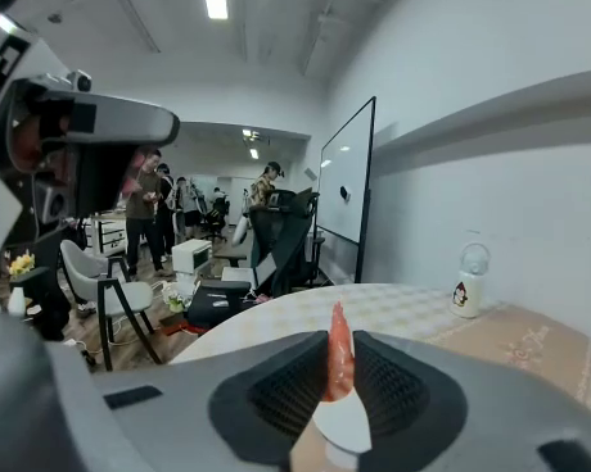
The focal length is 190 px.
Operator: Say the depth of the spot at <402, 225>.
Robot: 109.0 cm
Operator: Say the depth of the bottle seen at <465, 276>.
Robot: 38.4 cm
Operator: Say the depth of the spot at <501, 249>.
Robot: 46.0 cm
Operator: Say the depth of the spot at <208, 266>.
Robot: 229.8 cm
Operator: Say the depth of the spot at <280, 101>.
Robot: 255.0 cm
